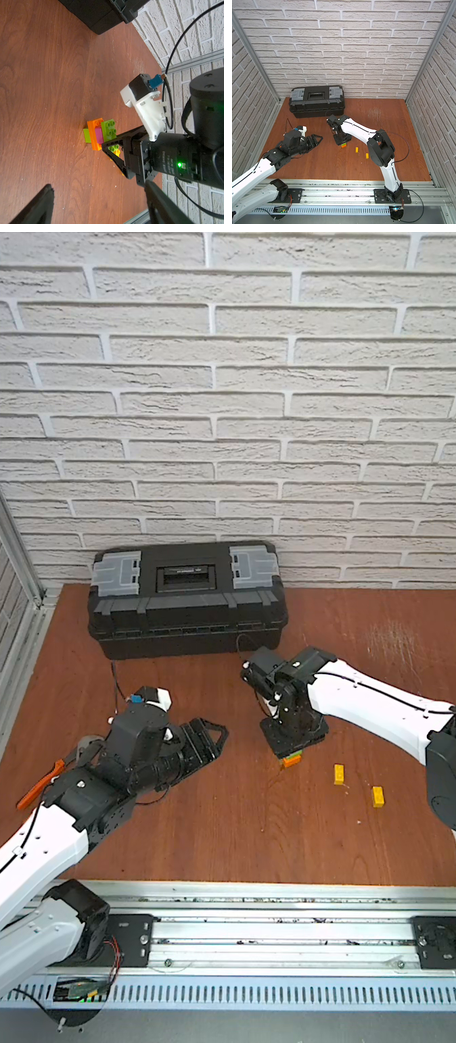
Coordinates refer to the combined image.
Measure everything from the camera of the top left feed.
(1) Please estimate the fingertips' distance from the pink building block at [100, 134]. In cm, please. A rough figure will do. Return JSON.
Solution: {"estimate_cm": 18}
